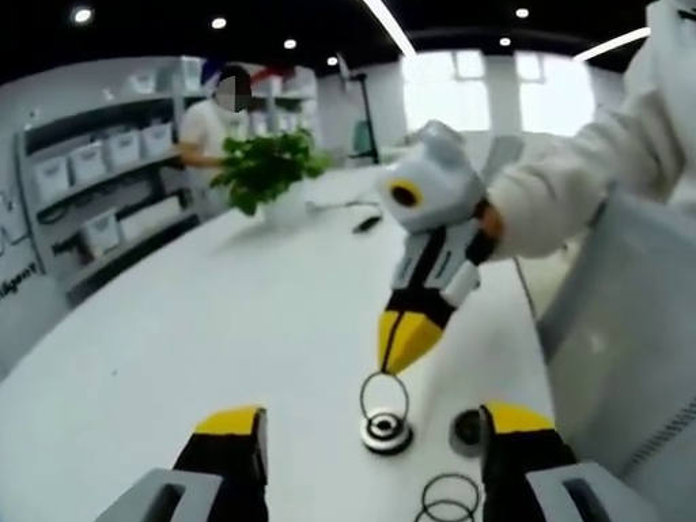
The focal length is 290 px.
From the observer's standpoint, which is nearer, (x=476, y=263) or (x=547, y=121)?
(x=476, y=263)

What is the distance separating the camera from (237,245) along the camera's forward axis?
79.6cm

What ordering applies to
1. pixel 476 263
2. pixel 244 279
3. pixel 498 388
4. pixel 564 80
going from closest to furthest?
pixel 476 263, pixel 498 388, pixel 244 279, pixel 564 80

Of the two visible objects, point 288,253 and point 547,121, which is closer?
point 288,253

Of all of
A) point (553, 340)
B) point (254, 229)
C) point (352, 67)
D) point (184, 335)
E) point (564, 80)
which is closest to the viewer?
point (553, 340)

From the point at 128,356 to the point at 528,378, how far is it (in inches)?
22.76

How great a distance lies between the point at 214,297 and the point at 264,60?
436.7 centimetres

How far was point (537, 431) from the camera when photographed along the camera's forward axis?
66mm

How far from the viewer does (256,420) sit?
92mm

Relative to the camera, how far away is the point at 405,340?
191mm

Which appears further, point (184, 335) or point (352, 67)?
point (352, 67)

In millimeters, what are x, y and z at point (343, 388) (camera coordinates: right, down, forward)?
(-6, 129, 275)

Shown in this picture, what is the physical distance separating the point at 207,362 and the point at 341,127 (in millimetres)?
5168

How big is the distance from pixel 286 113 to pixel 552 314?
4122 millimetres

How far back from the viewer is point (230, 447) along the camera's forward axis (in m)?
0.074

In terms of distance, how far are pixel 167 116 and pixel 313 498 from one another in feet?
10.449

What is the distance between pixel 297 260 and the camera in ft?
1.985

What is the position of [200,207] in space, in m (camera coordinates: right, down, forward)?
(-1.300, -0.480, 2.284)

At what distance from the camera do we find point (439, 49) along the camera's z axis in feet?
13.040

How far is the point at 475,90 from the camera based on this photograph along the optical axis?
4.040 meters

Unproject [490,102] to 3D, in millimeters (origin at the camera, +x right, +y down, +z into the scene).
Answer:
(2389, -2784, 4020)

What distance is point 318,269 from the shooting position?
54.2cm

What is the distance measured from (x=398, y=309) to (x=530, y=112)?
17.656 feet
